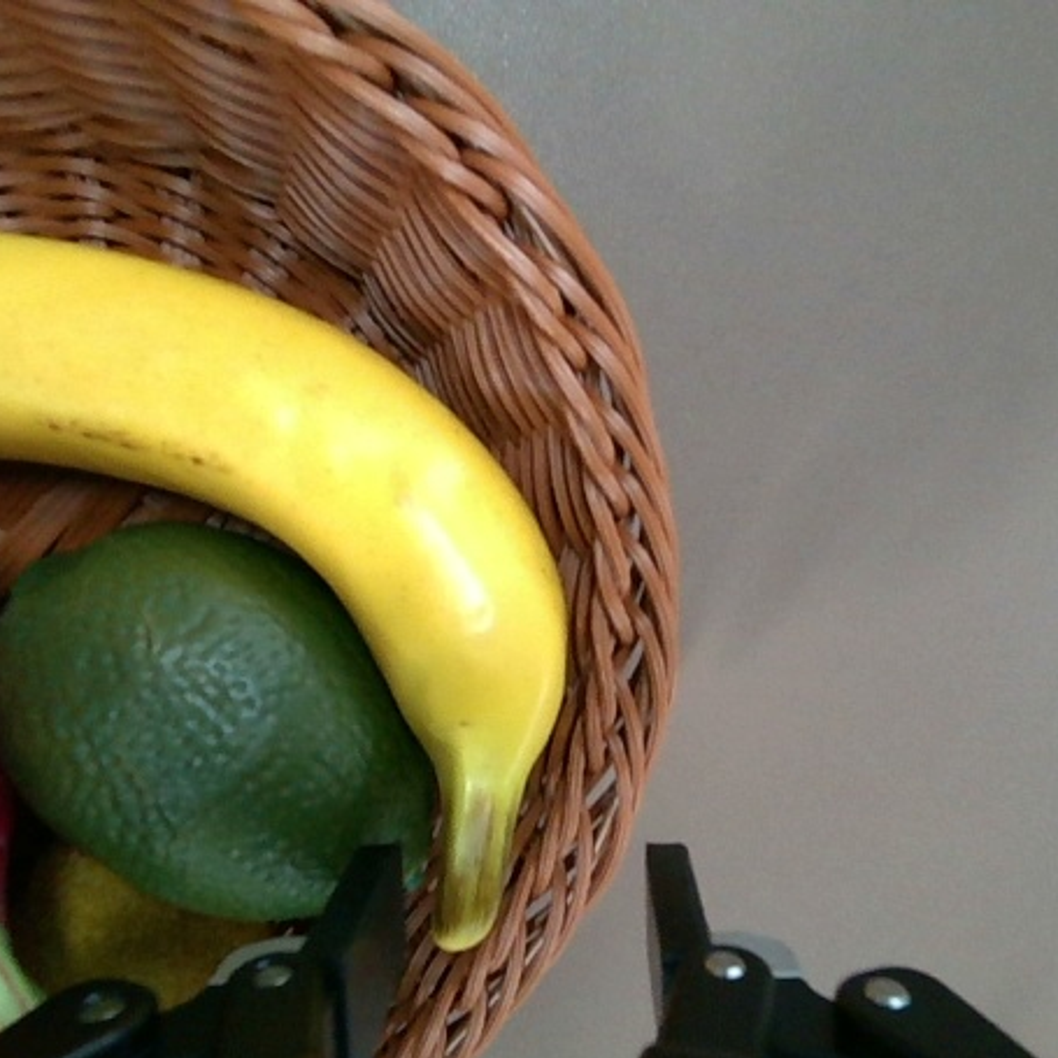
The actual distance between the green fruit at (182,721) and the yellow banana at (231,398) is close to 4.9 centimetres.
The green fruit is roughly 5.5 centimetres across.
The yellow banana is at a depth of 13.6 centimetres.
